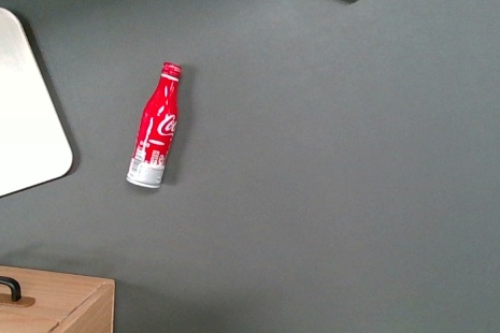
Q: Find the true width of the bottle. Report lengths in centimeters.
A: 5.0 cm
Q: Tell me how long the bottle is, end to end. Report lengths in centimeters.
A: 18.7 cm
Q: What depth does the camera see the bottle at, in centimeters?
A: 60.8 cm
